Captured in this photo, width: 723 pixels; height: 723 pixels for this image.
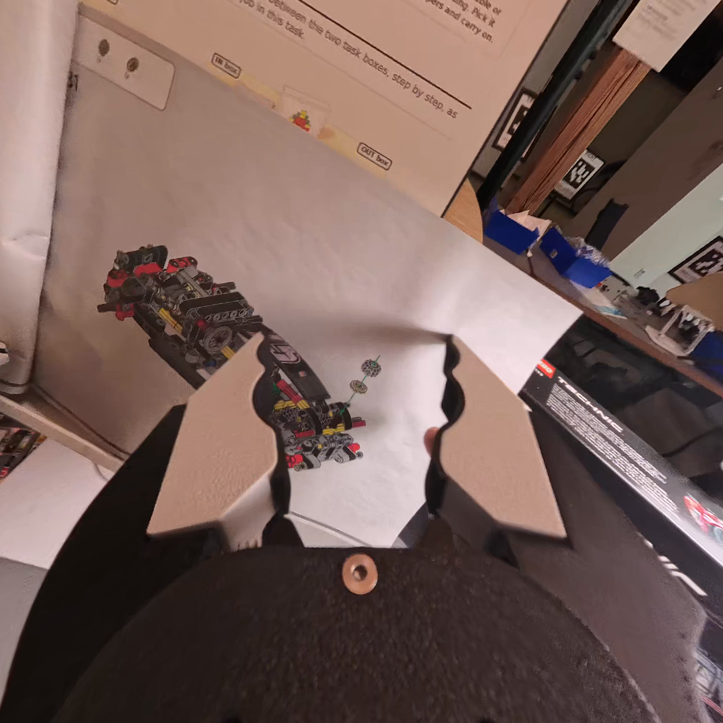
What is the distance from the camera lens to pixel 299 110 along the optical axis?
133 mm

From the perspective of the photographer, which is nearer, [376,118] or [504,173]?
[376,118]

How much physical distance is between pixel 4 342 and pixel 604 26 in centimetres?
105.5

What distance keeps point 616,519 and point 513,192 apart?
246.1cm

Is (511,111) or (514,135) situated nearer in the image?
(514,135)

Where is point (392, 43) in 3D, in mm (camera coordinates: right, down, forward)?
(12, -129, 123)

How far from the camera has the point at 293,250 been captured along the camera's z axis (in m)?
0.14

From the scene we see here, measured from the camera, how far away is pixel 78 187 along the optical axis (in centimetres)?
13.8

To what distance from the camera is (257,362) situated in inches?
4.28

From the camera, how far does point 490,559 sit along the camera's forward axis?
0.05 meters

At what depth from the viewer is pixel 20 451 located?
11.34 inches

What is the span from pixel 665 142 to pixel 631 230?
1.13 m

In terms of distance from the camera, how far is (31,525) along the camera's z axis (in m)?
0.26

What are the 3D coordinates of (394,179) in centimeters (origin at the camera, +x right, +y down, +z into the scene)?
(1.5, -8.2, 13.7)

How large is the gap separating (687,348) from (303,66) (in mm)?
1918

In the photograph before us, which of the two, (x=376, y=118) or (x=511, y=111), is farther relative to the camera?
(x=511, y=111)

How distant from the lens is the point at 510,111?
1.27 m

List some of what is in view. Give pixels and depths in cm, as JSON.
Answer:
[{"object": "black set box", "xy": [626, 450], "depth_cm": 21.8}]
